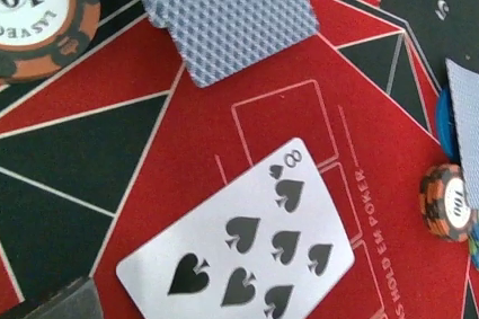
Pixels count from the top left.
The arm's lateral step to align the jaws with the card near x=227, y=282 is 1 inch to the left.
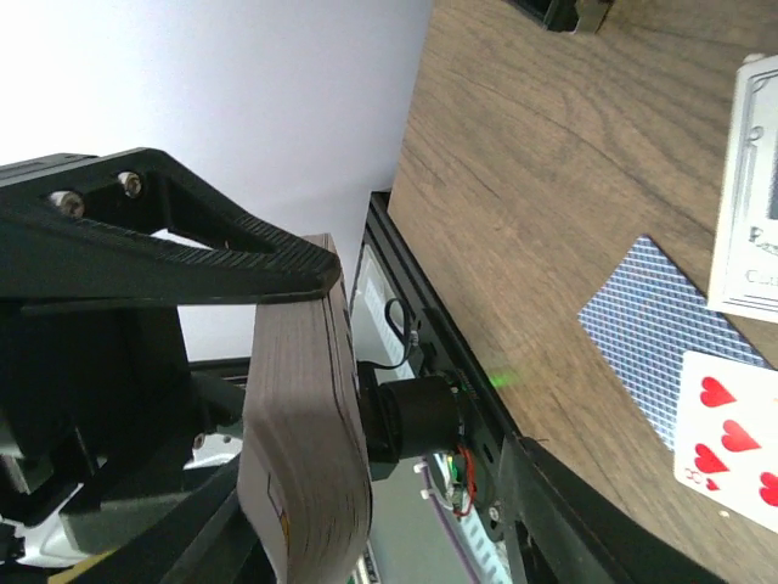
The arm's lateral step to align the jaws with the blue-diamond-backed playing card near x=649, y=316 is 5 inches to the right.
